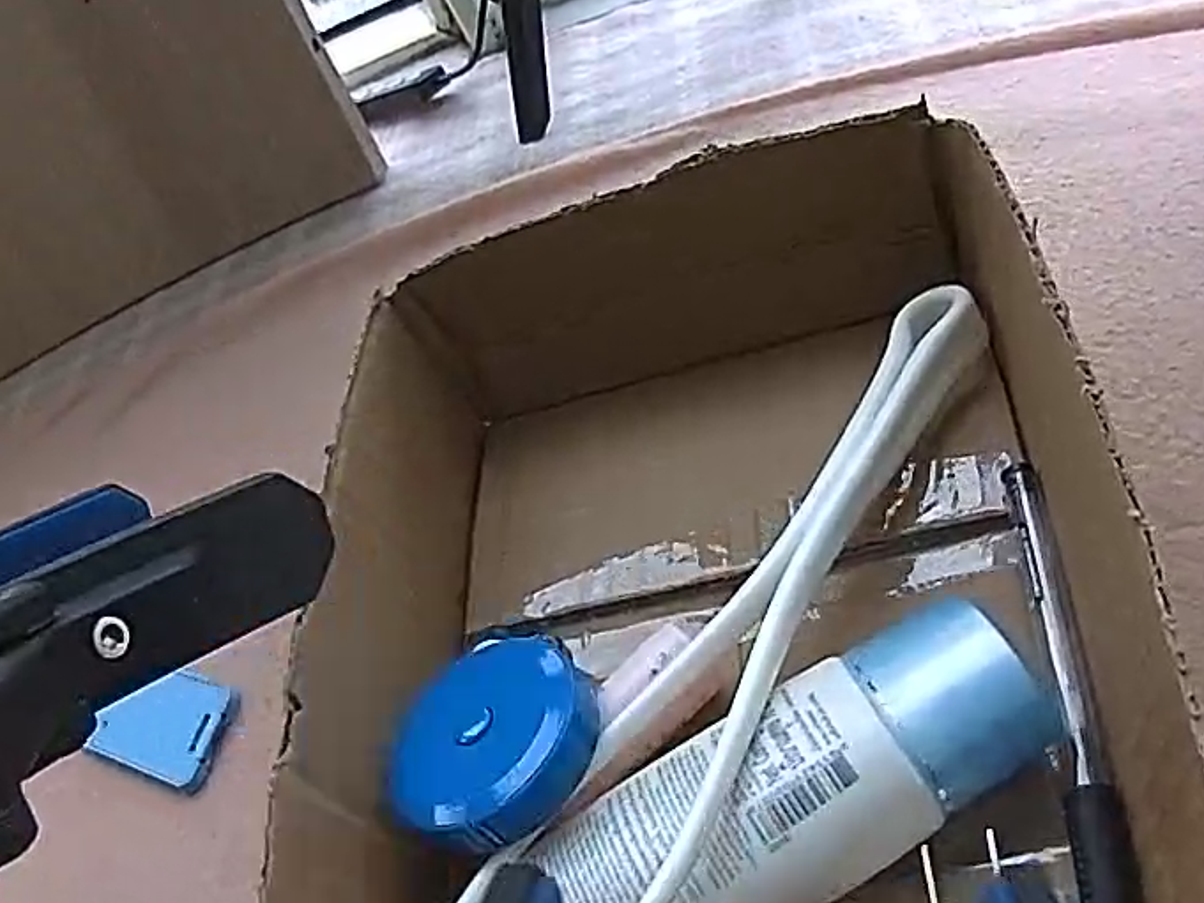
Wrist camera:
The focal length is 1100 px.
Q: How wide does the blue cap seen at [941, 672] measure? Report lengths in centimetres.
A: It's about 3 cm across.
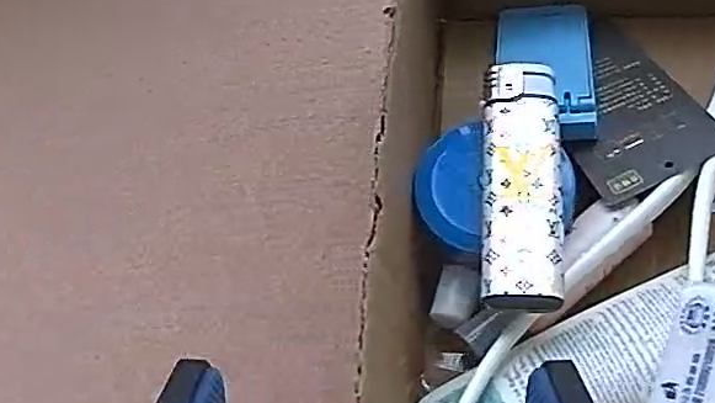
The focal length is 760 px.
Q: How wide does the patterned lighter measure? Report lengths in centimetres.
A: It's about 2 cm across.
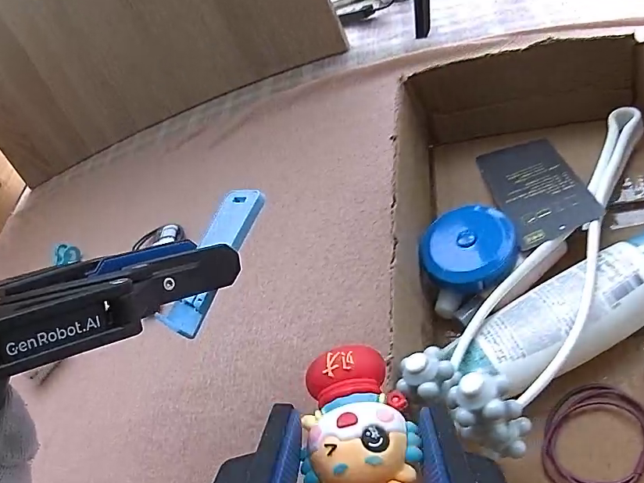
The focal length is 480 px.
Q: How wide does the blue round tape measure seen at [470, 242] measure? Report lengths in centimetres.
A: It's about 5 cm across.
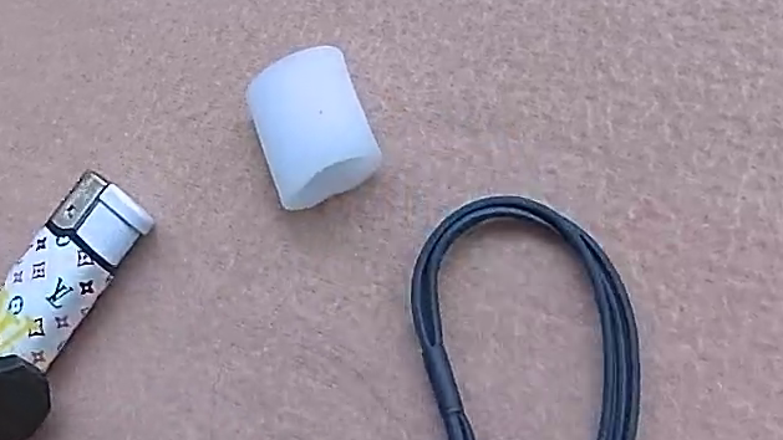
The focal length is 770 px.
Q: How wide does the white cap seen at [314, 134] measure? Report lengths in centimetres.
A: It's about 2 cm across.
